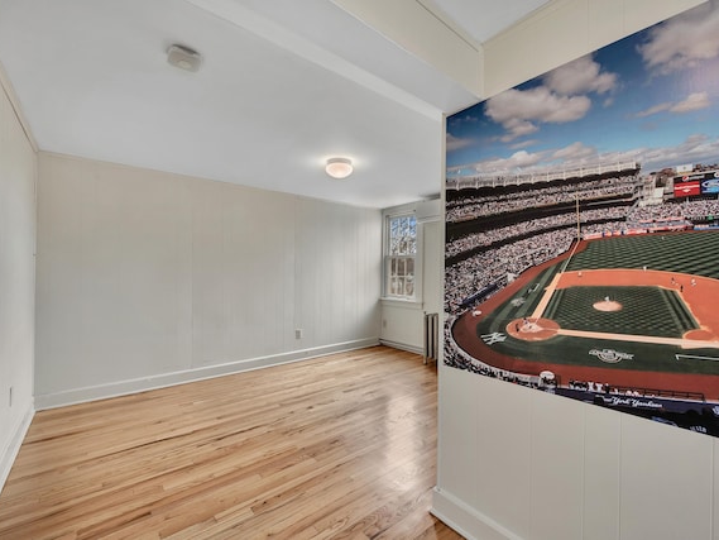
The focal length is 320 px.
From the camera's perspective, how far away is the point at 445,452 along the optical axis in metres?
1.75

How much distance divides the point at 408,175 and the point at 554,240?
2535mm

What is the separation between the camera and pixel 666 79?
43.0 inches

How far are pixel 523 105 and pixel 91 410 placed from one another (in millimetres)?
4101

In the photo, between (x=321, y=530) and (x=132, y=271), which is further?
(x=132, y=271)

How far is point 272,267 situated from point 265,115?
2.44 meters

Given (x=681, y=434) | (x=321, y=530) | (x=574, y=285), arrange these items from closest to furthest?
(x=681, y=434)
(x=574, y=285)
(x=321, y=530)

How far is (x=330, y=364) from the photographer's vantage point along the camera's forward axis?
4517 millimetres

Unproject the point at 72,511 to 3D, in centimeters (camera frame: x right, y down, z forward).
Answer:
(-158, 133, 176)

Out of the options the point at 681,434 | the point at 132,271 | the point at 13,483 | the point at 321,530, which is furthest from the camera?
the point at 132,271

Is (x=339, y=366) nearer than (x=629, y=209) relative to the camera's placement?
No

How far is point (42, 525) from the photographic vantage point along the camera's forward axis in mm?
1654

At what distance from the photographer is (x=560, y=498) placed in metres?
1.32

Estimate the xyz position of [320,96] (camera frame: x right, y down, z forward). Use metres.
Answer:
(-0.25, -1.10, 2.06)

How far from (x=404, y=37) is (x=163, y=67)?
1364mm

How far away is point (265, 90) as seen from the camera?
6.51 ft

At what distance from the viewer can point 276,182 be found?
4.04 meters

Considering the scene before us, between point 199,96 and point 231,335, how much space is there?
2.85 metres

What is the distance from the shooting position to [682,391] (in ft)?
3.43

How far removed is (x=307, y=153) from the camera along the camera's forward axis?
3031 mm

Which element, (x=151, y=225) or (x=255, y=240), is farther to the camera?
(x=255, y=240)

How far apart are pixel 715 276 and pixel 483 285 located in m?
0.77

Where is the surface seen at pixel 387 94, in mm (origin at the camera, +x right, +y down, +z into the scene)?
(173, -1111, 2056)
